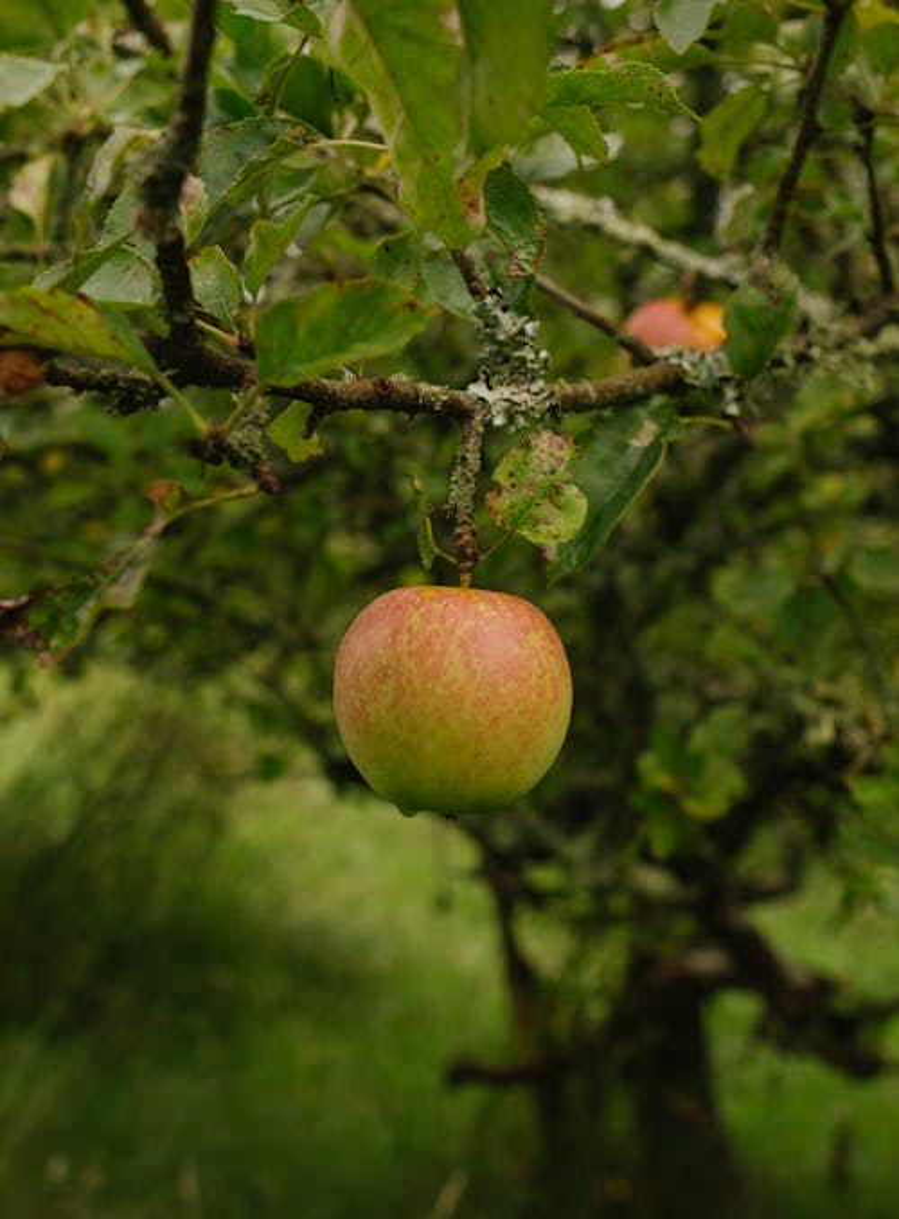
The green leaf @ (615,475) has a depth from the camera of 22.6 in.
The image puts the point at (894,844) at a depth of 29.8 in.
The distance between the lens and the apple @ (452,698) is 20.0 in.
